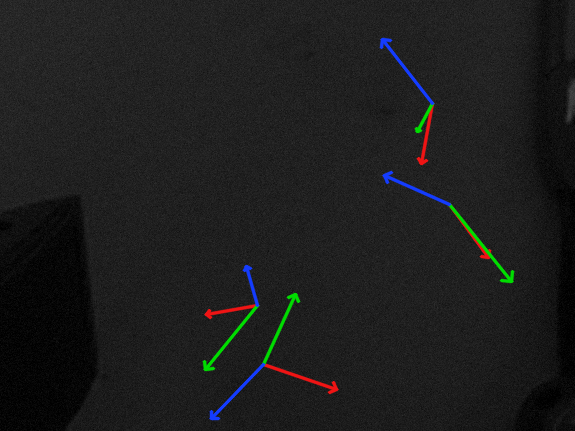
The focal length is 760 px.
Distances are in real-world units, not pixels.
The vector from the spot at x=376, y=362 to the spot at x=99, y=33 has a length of 7 cm.
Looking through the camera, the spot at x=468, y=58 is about 12 cm away.
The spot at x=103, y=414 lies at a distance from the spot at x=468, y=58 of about 8 cm.
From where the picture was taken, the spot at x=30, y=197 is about 12 cm away.
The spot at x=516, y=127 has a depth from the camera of 12 cm.
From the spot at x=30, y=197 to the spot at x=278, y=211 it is 4 cm.
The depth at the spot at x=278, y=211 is 12 cm.
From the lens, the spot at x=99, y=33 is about 12 cm away.
